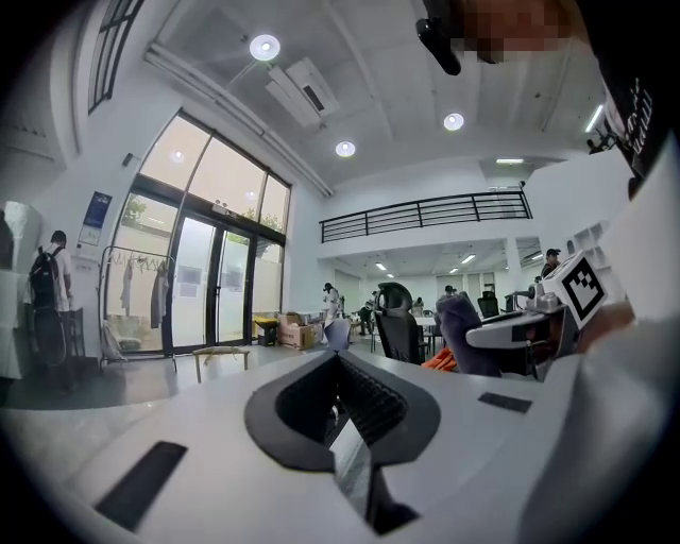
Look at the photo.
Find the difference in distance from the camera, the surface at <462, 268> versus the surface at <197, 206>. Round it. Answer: about 3.0m
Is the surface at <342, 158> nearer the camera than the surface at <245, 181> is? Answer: no
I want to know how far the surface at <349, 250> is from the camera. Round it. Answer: about 4.5m
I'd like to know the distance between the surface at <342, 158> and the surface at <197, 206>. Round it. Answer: about 4.5m
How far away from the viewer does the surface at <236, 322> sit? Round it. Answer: about 2.8m
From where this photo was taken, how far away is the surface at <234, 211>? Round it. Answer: about 2.8m
